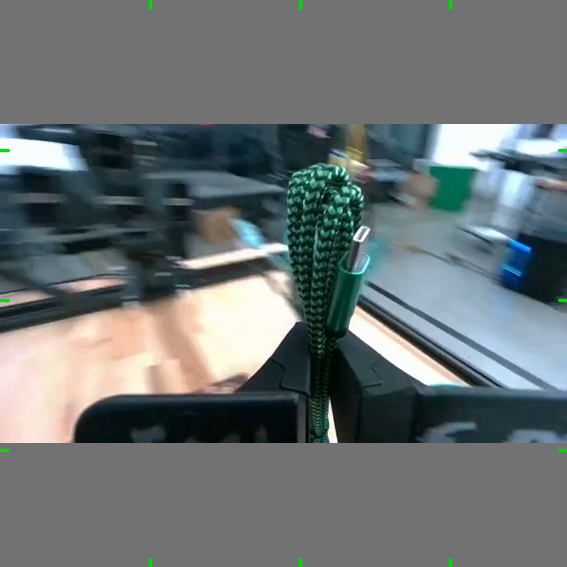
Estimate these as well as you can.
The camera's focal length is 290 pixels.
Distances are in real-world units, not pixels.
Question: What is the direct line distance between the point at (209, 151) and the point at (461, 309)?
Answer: Somewhere around 3.02 meters.

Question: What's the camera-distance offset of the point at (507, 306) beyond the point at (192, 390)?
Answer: Roughly 1.79 meters farther from the camera.

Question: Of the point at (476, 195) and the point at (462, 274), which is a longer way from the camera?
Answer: That would be the point at (476, 195).

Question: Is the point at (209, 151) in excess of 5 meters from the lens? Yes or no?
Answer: no

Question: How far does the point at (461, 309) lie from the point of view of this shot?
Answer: About 2.14 meters.

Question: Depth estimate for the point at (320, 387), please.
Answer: The point at (320, 387) sits about 0.09 meters away.

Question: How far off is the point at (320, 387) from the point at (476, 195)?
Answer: 4.62 meters or so.

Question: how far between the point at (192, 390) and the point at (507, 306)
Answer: Close to 2.56 meters.

